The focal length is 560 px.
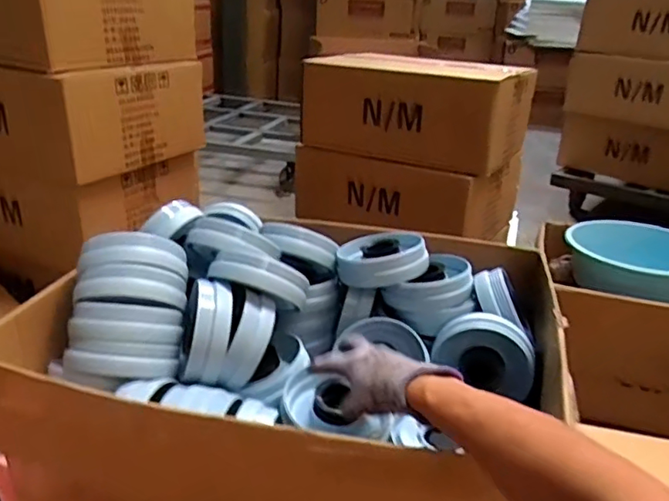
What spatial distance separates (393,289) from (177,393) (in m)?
0.328

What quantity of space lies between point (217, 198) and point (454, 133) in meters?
1.623

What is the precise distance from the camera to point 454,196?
1.562m

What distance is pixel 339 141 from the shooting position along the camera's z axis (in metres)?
1.753

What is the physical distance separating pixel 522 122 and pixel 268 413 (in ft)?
4.919

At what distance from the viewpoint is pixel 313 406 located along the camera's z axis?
0.665 meters

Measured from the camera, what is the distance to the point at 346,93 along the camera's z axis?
1.696 metres

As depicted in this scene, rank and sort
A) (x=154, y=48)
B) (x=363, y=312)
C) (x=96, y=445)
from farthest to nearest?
(x=154, y=48) → (x=363, y=312) → (x=96, y=445)

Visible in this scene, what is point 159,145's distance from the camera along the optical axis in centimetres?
158.2

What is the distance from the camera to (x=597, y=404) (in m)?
1.417

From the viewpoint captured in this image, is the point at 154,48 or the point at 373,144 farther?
the point at 373,144

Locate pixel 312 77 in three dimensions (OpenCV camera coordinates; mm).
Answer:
(-68, -531, 1728)

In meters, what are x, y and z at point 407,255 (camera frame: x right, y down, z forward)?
(0.109, 0.007, 0.834)

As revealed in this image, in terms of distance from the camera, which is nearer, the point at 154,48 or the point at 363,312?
the point at 363,312

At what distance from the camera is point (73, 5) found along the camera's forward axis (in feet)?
4.180

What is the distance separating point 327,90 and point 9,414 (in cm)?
133.7

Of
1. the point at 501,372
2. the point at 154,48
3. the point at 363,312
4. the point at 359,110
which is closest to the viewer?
the point at 501,372

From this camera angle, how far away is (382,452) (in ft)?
1.614

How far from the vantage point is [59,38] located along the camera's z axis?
1.261m

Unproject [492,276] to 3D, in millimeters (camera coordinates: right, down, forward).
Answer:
(227, 37, 803)

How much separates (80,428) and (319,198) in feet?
4.403

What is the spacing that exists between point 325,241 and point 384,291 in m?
0.117

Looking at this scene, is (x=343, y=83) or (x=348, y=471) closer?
(x=348, y=471)
